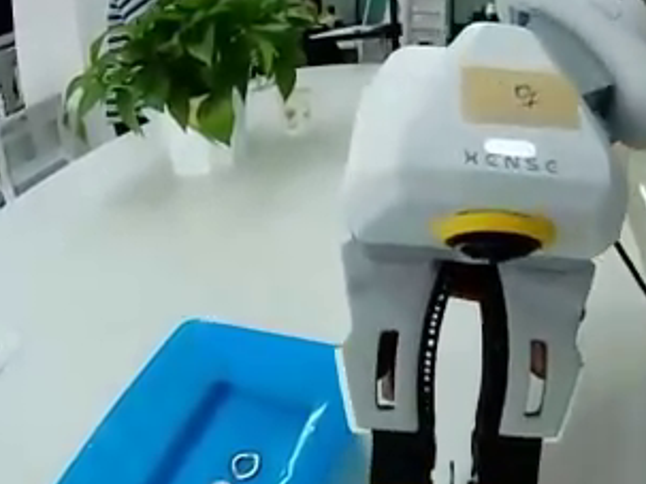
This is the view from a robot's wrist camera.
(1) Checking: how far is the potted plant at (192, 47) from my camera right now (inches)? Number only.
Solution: 20.6
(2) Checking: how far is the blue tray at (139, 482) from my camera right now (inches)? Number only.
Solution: 8.9
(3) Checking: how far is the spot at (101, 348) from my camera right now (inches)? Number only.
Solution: 14.2
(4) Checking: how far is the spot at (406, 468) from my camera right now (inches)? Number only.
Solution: 5.3
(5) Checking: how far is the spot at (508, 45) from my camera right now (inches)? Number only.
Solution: 3.5
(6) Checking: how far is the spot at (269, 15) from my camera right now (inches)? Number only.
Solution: 23.2
